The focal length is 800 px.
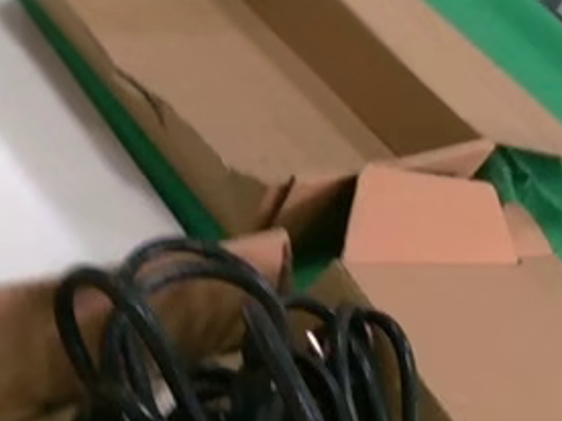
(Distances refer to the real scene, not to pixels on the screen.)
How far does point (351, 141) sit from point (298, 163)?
5.9cm

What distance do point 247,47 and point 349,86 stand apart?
7.4 centimetres

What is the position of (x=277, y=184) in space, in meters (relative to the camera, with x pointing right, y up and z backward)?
(-0.002, 0.011, -0.357)

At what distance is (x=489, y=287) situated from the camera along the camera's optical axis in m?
0.440

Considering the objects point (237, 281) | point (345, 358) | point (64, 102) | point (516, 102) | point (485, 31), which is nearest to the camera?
point (237, 281)

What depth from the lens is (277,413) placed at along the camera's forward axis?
0.874ft

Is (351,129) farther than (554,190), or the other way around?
(554,190)

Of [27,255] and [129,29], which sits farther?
[129,29]

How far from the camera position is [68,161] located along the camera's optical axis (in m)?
0.401

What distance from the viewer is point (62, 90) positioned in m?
0.441

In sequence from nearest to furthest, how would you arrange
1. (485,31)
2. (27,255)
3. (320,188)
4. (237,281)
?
(237,281)
(27,255)
(320,188)
(485,31)

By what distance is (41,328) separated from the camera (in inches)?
10.32

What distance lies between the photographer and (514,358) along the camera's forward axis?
39.7cm

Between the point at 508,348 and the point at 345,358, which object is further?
the point at 508,348

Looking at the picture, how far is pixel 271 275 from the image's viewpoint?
335 mm

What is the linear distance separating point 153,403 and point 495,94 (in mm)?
496

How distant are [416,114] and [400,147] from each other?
0.079ft

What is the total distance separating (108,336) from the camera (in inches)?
9.98

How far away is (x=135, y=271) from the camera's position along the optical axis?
26.5 cm

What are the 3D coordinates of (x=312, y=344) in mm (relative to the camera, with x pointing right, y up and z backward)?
(13, -55, -327)

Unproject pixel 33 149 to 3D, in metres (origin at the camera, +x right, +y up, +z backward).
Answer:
(-0.124, 0.030, -0.398)

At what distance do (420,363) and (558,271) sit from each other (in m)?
0.204

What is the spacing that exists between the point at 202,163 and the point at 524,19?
55.6 centimetres
